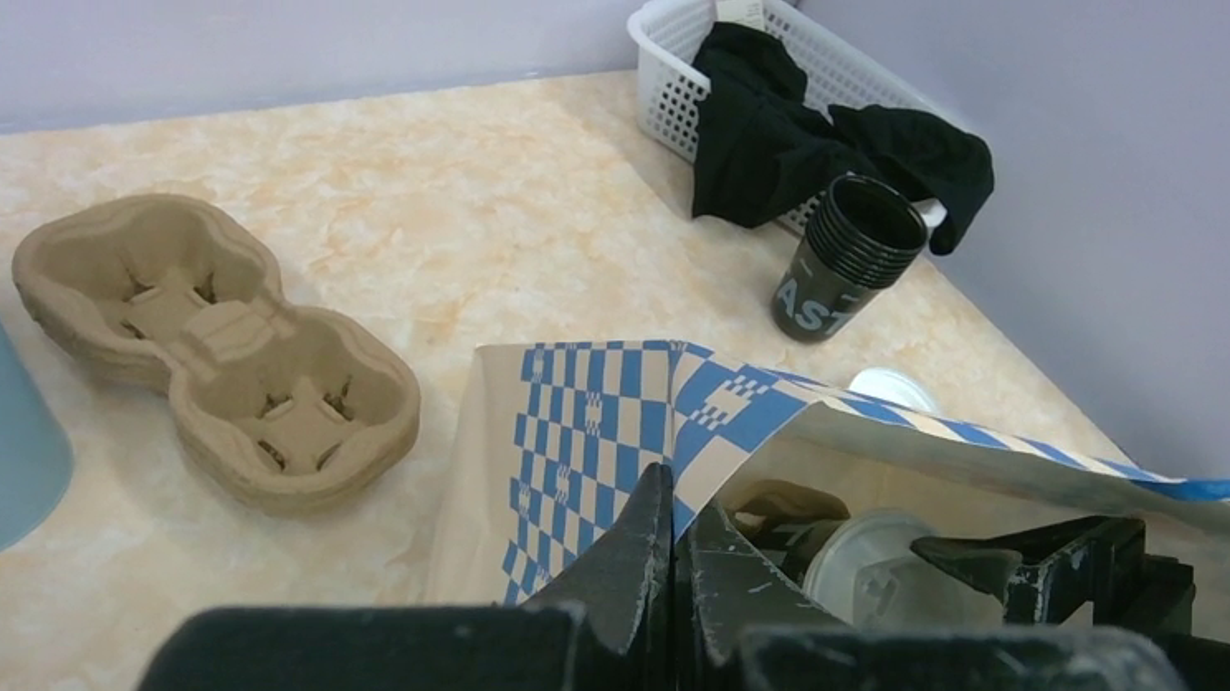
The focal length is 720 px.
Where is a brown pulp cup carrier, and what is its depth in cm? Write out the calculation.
Position in the image: (144, 275)
Opposite edges: (66, 217), (375, 476)
Size in pixels = √((375 − 66)² + (476 − 217)²) = 403 px
Actual size ≈ 22.0 cm
Distance from the camera = focal length × actual size / size in pixels = 720 × 22.0 / 403 = 39.3 cm
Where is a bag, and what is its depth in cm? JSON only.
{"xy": [582, 410], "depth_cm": 18.7}
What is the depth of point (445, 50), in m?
0.653
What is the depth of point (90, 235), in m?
0.382
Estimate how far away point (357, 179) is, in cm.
56.9
